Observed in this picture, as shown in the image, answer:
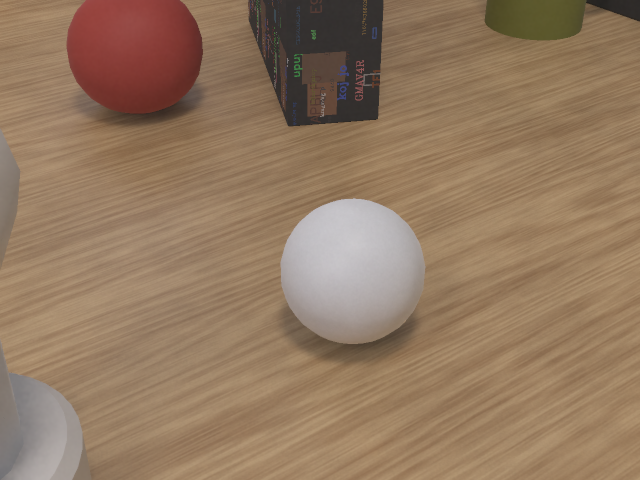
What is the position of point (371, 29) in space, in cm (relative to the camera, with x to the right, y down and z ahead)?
(2.9, -11.8, 49.7)

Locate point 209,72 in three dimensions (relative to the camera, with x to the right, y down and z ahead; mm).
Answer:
(-73, -111, 588)

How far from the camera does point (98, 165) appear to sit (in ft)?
1.57

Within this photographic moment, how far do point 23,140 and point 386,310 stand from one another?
0.899ft

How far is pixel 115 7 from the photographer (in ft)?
1.61

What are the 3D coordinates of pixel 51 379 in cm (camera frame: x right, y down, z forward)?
(-10.2, 5.3, 33.7)

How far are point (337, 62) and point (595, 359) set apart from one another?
236mm

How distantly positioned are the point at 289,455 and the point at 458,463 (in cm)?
5.8

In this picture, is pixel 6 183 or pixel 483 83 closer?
pixel 6 183

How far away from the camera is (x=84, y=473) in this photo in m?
0.27

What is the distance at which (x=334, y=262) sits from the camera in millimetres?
322

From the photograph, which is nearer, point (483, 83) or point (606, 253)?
point (606, 253)

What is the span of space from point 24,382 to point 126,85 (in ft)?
0.82

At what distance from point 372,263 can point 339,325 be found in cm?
2.7

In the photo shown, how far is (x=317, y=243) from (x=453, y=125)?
0.733 ft

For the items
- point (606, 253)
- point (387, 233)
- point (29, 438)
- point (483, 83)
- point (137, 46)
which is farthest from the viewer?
point (483, 83)

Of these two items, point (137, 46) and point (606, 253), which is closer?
point (606, 253)

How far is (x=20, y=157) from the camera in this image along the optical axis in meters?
0.49

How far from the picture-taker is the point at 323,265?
32.3cm

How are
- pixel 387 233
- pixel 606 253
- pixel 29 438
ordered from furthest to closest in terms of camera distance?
pixel 606 253, pixel 387 233, pixel 29 438

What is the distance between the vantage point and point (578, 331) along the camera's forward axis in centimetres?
36.4

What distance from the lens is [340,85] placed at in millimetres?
512

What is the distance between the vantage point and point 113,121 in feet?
1.72
